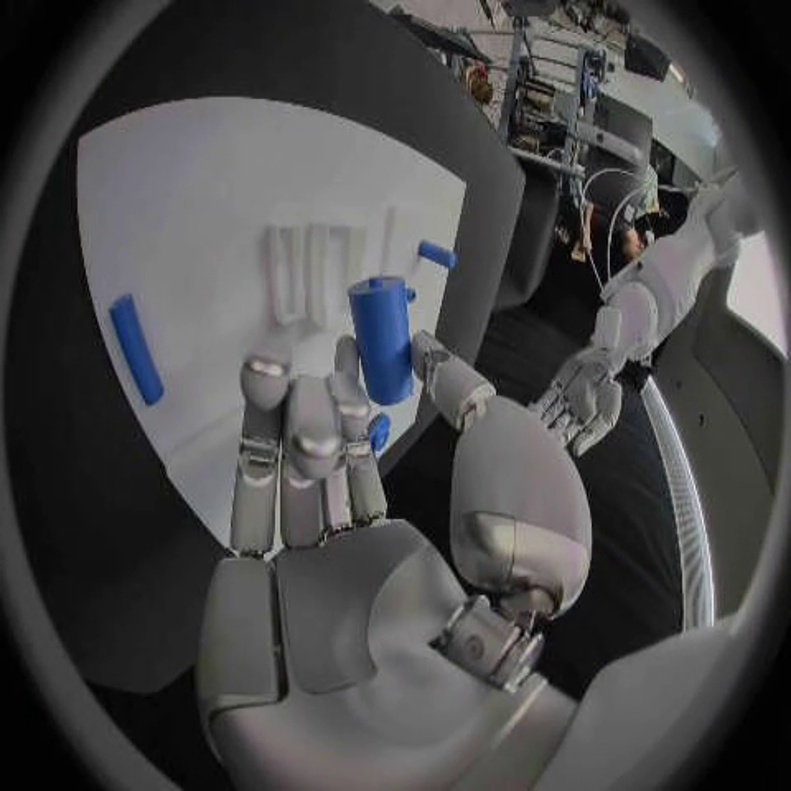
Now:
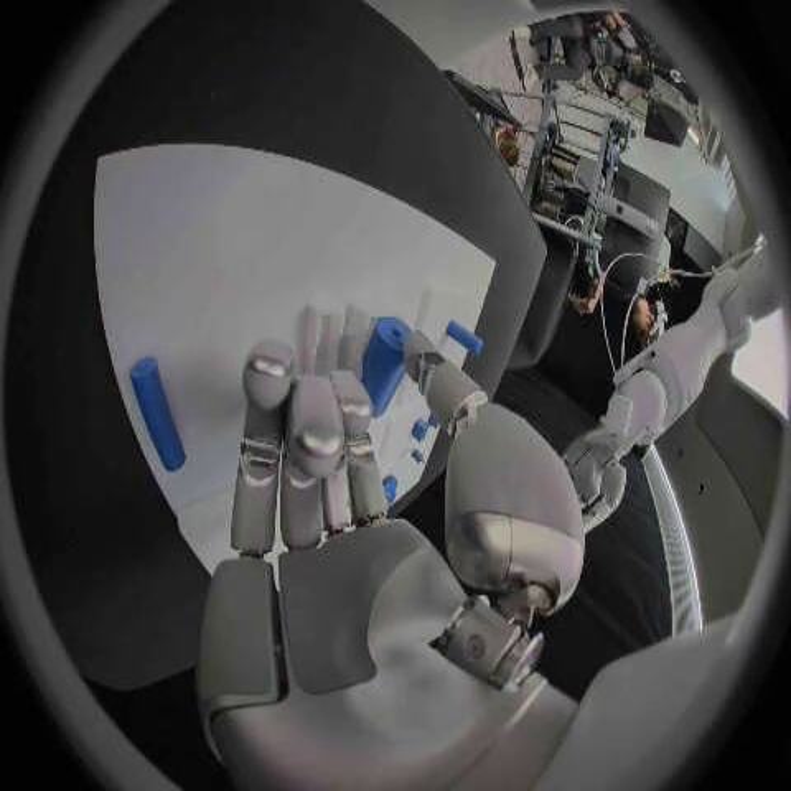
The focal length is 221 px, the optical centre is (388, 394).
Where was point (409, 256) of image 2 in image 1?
[371, 174]
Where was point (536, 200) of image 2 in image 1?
[513, 134]
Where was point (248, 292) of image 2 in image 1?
[216, 222]
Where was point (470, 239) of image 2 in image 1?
[436, 160]
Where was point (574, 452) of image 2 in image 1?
[566, 372]
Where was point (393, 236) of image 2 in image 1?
[352, 156]
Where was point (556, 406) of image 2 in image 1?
[549, 343]
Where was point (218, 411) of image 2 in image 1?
[198, 343]
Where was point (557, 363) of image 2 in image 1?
[548, 300]
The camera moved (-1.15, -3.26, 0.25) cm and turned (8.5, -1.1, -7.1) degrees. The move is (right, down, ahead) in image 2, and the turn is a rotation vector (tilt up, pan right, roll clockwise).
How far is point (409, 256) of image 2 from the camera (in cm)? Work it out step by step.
In image 1: (371, 174)
Lens distortion: too large to triangulate
Estimated depth ≈ 16.6 cm
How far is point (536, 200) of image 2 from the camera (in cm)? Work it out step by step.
In image 1: (513, 134)
Lens distortion: too large to triangulate
Estimated depth ≈ 92.7 cm
